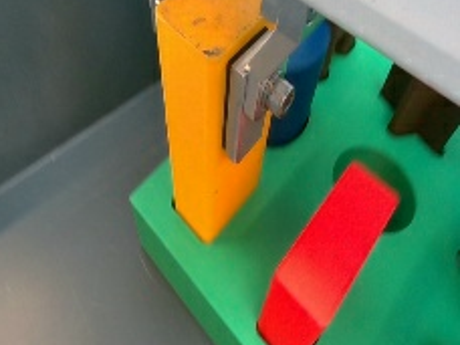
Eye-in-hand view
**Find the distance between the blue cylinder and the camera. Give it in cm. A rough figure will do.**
Around 19cm

